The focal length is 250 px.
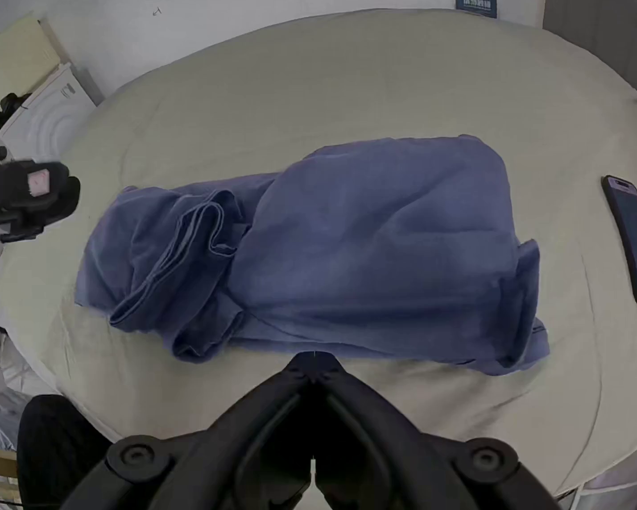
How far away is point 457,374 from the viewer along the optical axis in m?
0.133

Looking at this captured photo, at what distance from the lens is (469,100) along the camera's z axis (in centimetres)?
23.7

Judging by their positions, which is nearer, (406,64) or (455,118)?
(455,118)

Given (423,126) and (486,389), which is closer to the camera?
(486,389)

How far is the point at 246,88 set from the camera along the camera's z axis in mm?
354

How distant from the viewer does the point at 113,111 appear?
0.621 metres

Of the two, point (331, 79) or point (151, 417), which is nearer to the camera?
point (151, 417)

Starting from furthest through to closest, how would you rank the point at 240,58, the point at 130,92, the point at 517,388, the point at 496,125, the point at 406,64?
1. the point at 130,92
2. the point at 240,58
3. the point at 406,64
4. the point at 496,125
5. the point at 517,388

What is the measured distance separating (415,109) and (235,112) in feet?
0.805

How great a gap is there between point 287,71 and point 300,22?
536 millimetres

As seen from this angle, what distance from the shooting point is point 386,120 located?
0.790ft

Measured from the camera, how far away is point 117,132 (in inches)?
17.51

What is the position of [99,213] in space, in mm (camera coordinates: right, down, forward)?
(-330, -58, 284)

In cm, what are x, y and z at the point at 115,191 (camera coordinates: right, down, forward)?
(-31.0, -9.3, 29.8)

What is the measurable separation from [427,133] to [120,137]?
0.611 metres

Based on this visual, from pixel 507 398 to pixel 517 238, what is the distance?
4.46 inches

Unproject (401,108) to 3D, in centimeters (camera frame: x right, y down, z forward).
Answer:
(9.6, -16.6, 24.8)

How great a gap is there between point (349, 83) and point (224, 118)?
0.604 ft

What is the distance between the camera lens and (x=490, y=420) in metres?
0.113

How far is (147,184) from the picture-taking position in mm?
280

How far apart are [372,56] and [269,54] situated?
10.18 inches

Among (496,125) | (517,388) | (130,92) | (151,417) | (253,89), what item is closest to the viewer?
(517,388)

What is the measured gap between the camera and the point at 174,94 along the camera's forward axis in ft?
1.493
